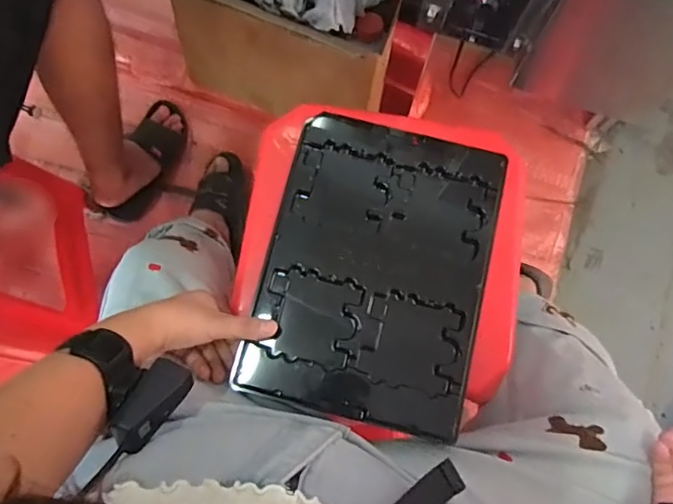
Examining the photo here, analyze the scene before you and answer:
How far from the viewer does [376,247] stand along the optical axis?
542 mm

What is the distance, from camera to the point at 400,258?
539 millimetres

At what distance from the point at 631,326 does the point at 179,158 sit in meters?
0.98

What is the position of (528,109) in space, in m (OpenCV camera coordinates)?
(0.406, -0.301, 1.144)

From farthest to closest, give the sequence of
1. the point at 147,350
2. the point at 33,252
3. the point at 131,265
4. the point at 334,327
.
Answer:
1. the point at 33,252
2. the point at 131,265
3. the point at 334,327
4. the point at 147,350

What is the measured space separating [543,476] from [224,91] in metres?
0.90

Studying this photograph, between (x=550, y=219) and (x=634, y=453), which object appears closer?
(x=634, y=453)

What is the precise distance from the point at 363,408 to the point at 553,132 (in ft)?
2.86

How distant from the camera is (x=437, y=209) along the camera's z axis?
0.56 metres

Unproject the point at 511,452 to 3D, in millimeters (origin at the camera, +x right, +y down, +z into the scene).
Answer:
(172, 197, 532)

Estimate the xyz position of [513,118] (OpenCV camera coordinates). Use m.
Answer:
(0.371, -0.281, 1.140)

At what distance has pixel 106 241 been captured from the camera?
3.624 ft

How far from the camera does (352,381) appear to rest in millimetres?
517

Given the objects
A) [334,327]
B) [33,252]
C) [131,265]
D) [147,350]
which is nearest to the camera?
[147,350]

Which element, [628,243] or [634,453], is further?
[628,243]

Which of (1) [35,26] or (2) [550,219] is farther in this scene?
(2) [550,219]

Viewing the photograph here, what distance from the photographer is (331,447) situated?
0.40 m

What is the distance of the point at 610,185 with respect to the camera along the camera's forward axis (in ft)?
3.82

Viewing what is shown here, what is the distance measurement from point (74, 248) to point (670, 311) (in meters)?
1.15

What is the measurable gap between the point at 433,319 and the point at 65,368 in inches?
12.63

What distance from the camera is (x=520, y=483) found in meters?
0.51

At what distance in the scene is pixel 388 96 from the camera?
25.95 inches

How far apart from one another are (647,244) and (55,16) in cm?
114.4
